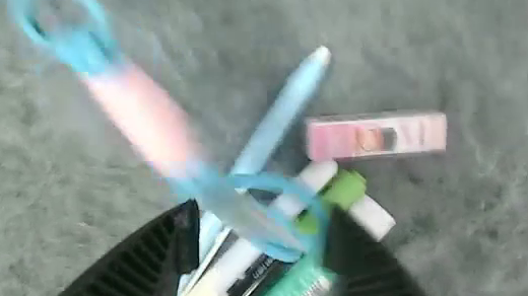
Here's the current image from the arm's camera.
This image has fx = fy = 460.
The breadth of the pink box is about 1.8 cm.
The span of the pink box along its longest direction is 6.1 cm.
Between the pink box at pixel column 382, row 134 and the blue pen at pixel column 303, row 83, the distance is 4.0 cm.
